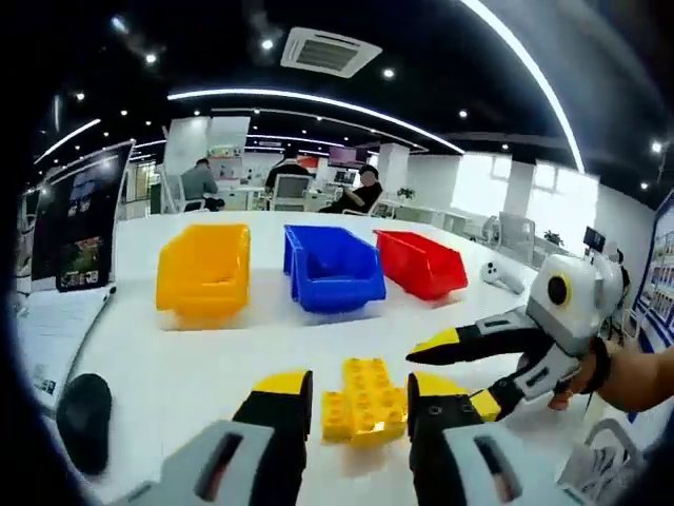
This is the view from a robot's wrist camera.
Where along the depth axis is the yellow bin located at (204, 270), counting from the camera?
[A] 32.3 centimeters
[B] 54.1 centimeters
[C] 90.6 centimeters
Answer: [A] 32.3 centimeters
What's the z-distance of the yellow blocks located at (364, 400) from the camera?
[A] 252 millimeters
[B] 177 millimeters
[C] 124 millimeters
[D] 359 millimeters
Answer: [C] 124 millimeters
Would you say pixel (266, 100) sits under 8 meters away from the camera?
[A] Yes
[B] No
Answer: [A] Yes
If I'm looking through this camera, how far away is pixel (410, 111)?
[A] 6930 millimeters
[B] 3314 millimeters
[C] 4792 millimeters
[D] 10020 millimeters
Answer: [B] 3314 millimeters
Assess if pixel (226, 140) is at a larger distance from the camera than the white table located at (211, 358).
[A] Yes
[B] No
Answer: [A] Yes
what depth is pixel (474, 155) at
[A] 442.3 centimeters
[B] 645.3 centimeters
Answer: [A] 442.3 centimeters
